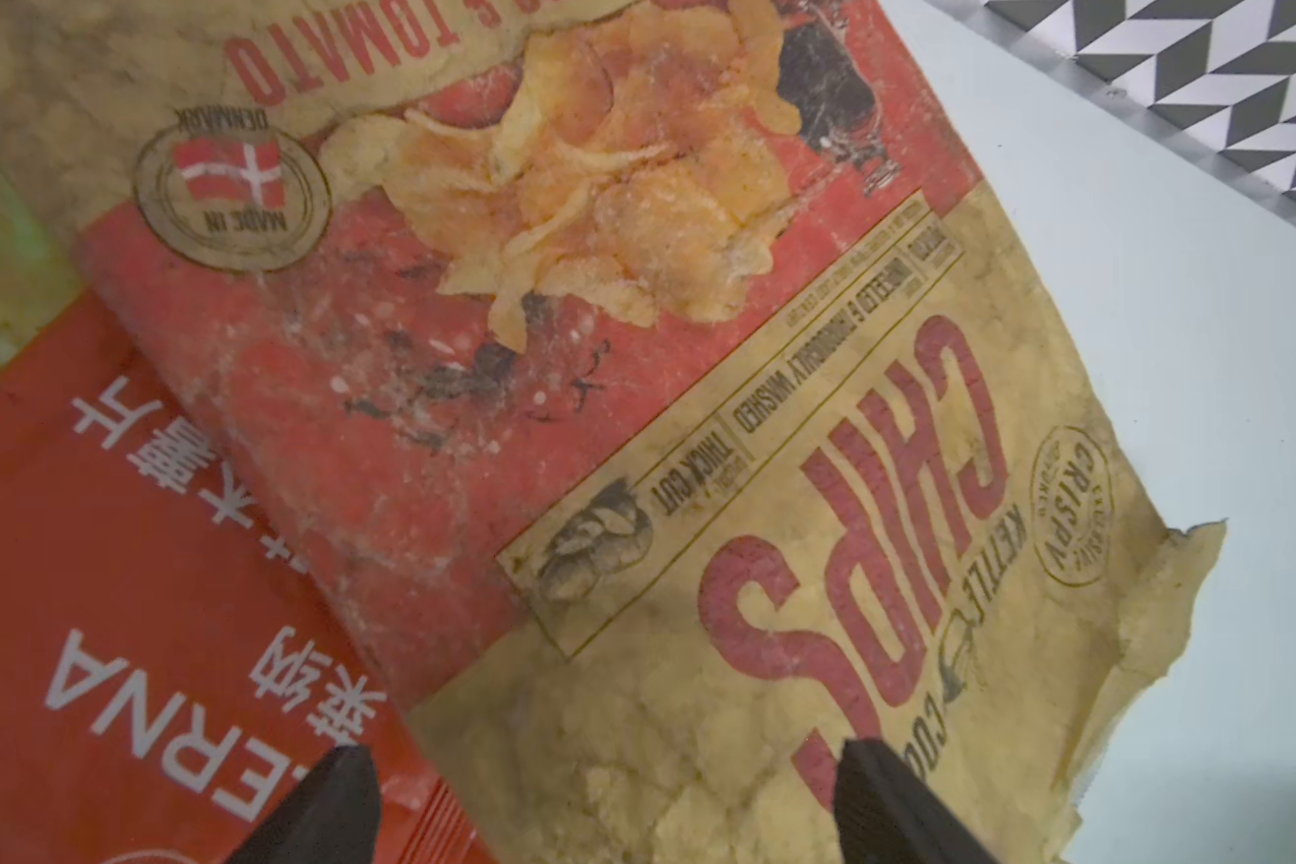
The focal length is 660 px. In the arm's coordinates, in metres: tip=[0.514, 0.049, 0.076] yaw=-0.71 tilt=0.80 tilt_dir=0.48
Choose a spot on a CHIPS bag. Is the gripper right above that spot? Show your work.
CHIPS bag: at (483, 147)
Spot straight below the gripper: (516, 711)
Offset right in the image ≈ -0.008 m
Offset up in the image ≈ 0.101 m
Image right, in the arm's axes = (cos(yaw), sin(yaw)) = (cos(-0.71), sin(-0.71)) = (0.758, -0.652)
Image up, in the arm's axes = (-sin(yaw), cos(yaw)) = (0.652, 0.758)
Move = offset right * image right + offset up * image up = -0.008 * (0.758, -0.652) + 0.101 * (0.652, 0.758) = (0.060, 0.082) m
New position = tip + move = (0.514, 0.049) + (0.060, 0.082) = (0.574, 0.131) m
Distance to move = sqrt(0.060^2 + 0.082^2) = 0.102 m
Lined up (within 0.02 m)? 0.102 >= 0.02, so no
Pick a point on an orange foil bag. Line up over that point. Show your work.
Orange foil bag: at (24, 696)
Spot straight below the gripper: (516, 711)
Offset right in the image ≈ -0.077 m
Offset up in the image ≈ 0.004 m
Image right, in the arm's axes = (cos(yaw), sin(yaw)) = (cos(-0.71), sin(-0.71)) = (0.758, -0.652)
Image up, in the arm's axes = (-sin(yaw), cos(yaw)) = (0.652, 0.758)
Move = offset right * image right + offset up * image up = -0.077 * (0.758, -0.652) + 0.004 * (0.652, 0.758) = (-0.056, 0.053) m
New position = tip + move = (0.514, 0.049) + (-0.056, 0.053) = (0.458, 0.102) m
Distance to move = sqrt((-0.056)^2 + 0.053^2) = 0.077 m
Already lined up (within 0.02 m)? 0.077 >= 0.02, so no
